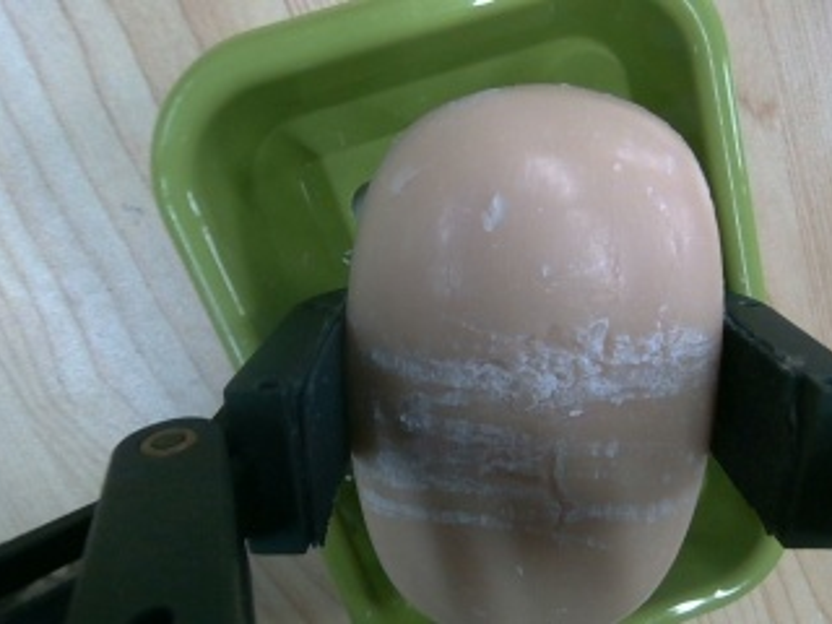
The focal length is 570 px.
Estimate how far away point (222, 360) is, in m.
0.126
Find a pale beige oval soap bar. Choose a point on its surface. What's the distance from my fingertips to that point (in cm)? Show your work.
Where the fingertips would meet: pixel (537, 344), depth ~ 11.2 cm
Pale beige oval soap bar: pixel (536, 282), depth ~ 7.1 cm
Forward = object depth - fingertip depth = 7.1 - 11.2 = -4.1 cm
Right of the fingertips ~ -0.3 cm
Down from the fingertips ~ -1.0 cm
Total distance = sqrt(forward**2 + right**2 + down**2) = sqrt((-4.1)**2 + (-0.3)**2 + (-1.0)**2) = 4.2 cm
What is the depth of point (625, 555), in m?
0.083
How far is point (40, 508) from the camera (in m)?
0.129
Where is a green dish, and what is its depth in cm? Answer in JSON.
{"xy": [289, 110], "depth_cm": 9.6}
